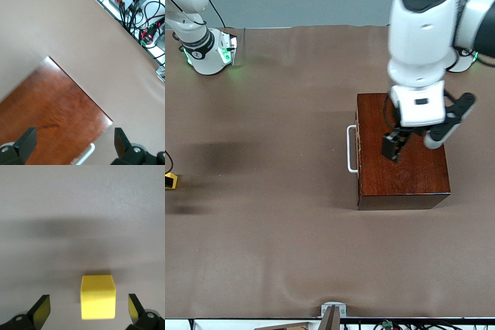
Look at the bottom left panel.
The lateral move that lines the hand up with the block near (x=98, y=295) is 1.1 cm to the right.
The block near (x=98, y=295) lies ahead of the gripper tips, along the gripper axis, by 1.7 cm.
